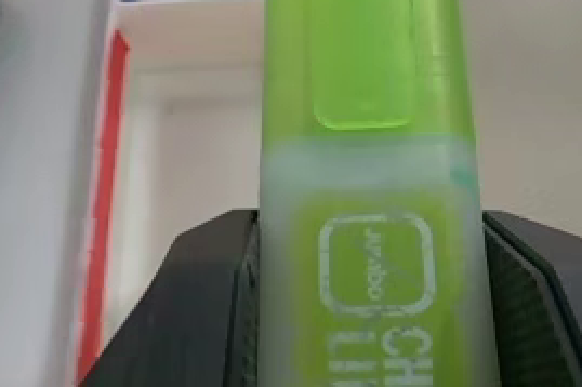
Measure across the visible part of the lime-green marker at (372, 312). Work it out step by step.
Real size: about 2.3 cm
Edge pixels: (260, 312), (490, 312)
Size in the image = 490 - 260 = 230 px
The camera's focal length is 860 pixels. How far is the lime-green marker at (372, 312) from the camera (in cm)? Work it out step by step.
Distance from the camera = focal length * real size / size in the image = 860 * 2.3 / 230 = 8.6 cm
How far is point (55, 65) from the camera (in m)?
0.17
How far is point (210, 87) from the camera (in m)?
0.15
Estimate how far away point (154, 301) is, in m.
0.08
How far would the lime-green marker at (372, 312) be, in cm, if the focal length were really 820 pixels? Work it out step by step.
Distance from the camera = focal length * real size / size in the image = 820 * 2.3 / 230 = 8.2 cm
